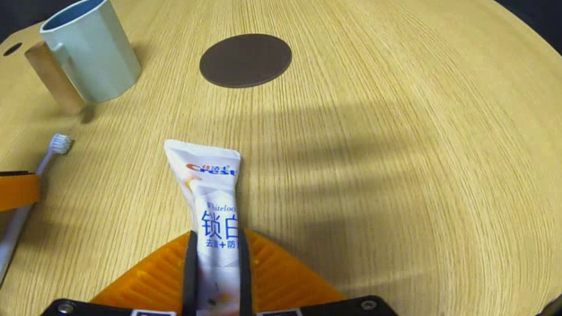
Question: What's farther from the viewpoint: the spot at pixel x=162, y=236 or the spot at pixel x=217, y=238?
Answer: the spot at pixel x=162, y=236

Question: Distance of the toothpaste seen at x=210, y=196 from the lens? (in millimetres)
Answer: around 145 mm

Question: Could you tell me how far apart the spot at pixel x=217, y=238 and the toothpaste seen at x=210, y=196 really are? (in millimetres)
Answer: around 27 mm

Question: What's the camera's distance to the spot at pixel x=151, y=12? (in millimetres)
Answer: around 352 mm

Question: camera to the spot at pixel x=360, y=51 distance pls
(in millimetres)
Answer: around 255 mm

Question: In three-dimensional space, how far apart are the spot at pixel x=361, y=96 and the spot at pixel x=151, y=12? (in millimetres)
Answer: around 352 mm

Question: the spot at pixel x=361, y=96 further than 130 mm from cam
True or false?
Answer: true

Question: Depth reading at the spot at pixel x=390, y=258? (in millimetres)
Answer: around 150 mm

